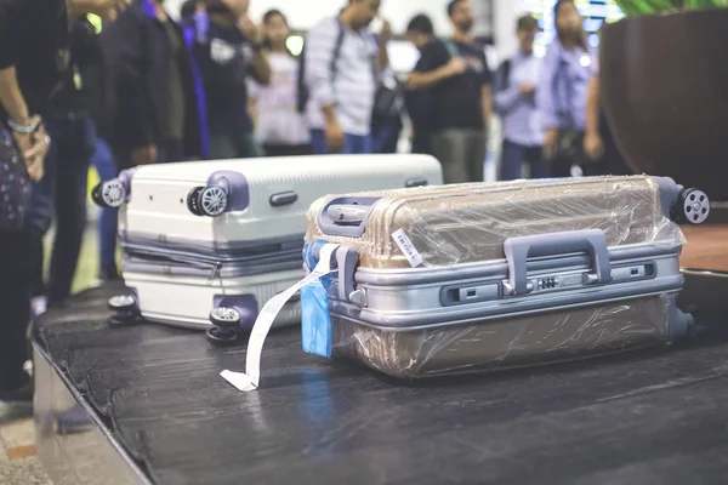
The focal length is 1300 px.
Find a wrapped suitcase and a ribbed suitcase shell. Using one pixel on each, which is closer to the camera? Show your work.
Wrapped suitcase: pixel (499, 274), depth ≈ 202.1 cm
Ribbed suitcase shell: pixel (262, 184), depth ≈ 244.7 cm
Compare the depths: 202.1 < 244.7
Answer: wrapped suitcase
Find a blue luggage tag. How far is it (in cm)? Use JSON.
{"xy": [316, 308], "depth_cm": 211.4}
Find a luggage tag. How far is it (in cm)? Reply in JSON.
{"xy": [267, 323], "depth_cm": 204.8}
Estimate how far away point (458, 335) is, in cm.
200.1
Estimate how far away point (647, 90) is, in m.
2.656
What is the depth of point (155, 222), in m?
2.572
